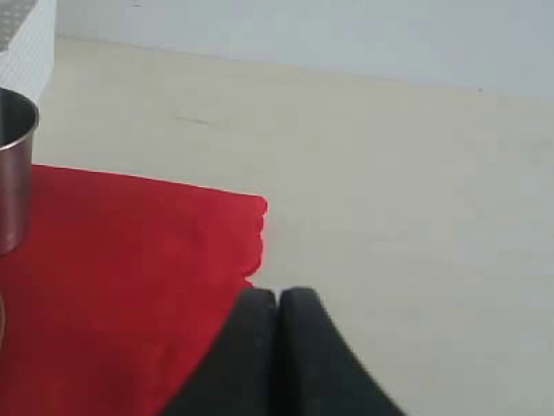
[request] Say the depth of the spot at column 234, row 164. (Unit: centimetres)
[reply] 52.9
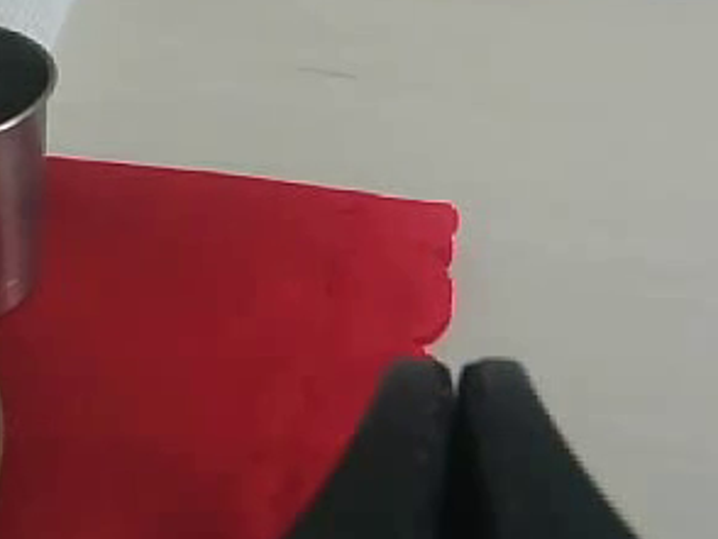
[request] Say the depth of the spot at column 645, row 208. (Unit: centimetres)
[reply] 50.1
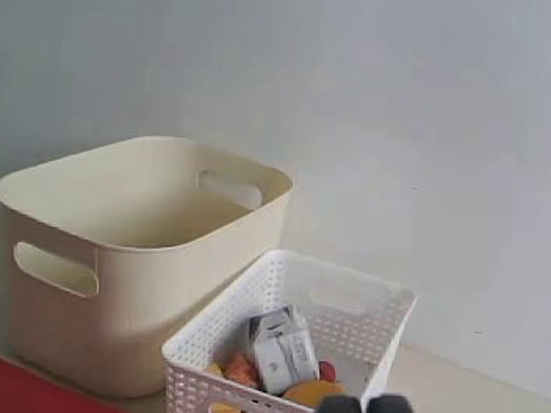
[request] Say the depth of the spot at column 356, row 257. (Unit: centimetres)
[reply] 76.7
